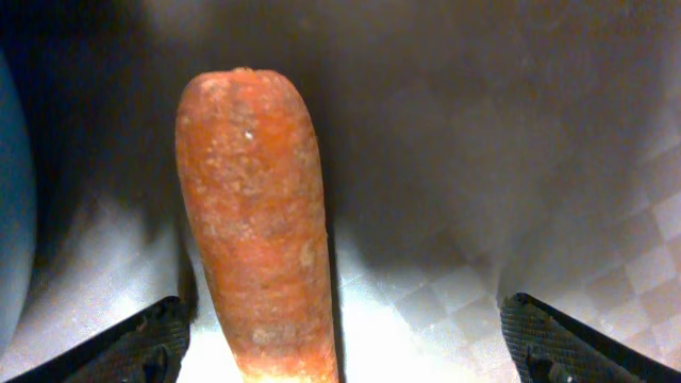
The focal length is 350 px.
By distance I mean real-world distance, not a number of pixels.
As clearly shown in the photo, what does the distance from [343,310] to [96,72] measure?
87mm

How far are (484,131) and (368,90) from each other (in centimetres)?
3.1

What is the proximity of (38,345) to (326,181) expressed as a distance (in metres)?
0.099

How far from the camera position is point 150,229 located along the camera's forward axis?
91 millimetres

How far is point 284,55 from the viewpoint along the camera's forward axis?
0.264ft

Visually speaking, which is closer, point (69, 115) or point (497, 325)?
point (69, 115)

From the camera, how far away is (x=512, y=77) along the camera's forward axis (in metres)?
0.083

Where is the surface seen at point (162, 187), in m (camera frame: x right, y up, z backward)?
(-0.046, 0.001, -0.088)

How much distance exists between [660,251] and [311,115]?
0.105 meters

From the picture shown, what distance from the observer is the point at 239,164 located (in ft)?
0.199

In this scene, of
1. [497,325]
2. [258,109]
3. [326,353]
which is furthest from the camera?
[497,325]

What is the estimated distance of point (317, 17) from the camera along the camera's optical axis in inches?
3.09

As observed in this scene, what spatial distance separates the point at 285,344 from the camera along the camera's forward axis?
0.242 feet

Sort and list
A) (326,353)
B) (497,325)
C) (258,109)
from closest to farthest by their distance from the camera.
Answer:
(258,109)
(326,353)
(497,325)

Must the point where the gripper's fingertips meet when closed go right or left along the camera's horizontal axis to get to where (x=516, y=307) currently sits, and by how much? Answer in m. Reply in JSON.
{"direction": "right", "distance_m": 0.045}

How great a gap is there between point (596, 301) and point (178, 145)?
0.119 m

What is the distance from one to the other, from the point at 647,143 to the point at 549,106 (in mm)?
29

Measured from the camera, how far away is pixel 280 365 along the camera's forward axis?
7.6cm

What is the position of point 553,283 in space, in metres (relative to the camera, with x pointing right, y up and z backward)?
(0.061, -0.026, -0.099)

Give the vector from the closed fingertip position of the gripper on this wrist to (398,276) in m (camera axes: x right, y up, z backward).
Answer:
(0.016, 0.010, -0.002)

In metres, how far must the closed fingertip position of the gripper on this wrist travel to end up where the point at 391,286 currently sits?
0.016

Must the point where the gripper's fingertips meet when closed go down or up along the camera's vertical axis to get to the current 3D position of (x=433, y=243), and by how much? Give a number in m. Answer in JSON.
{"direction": "up", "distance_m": 0.020}

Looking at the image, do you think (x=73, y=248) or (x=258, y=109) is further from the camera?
(x=73, y=248)

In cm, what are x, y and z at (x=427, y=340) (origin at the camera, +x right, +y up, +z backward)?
(2.5, -4.5, -10.3)

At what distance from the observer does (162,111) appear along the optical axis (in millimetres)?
83

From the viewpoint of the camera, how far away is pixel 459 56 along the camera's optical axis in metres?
0.082

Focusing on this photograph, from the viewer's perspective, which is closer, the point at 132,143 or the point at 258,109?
the point at 258,109
